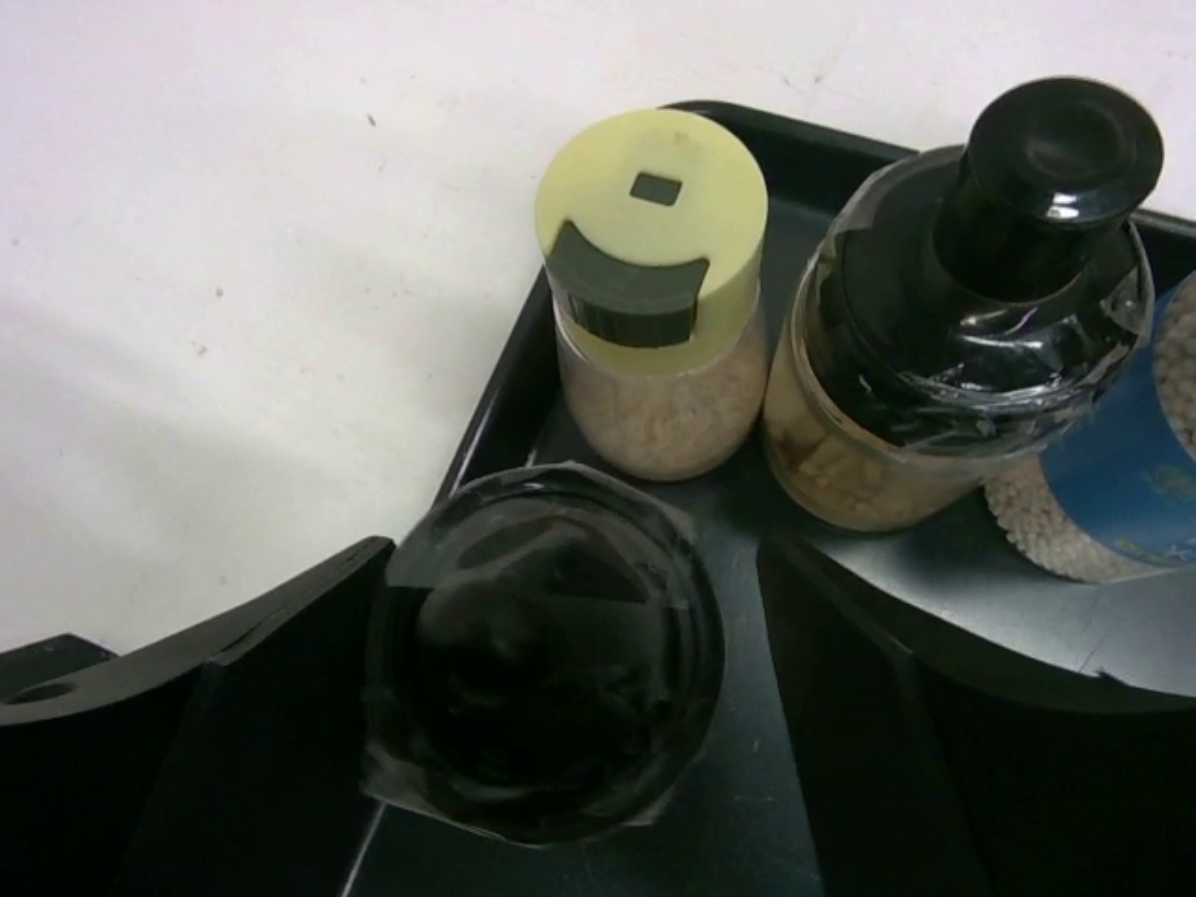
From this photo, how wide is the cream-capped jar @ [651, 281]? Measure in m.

0.042 m.

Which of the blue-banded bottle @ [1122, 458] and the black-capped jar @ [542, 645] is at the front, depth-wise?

The black-capped jar.

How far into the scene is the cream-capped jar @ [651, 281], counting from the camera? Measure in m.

0.140 m.

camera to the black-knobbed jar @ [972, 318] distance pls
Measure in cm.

12.4 cm.

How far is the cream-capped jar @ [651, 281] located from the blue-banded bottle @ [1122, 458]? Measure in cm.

10.7 cm.

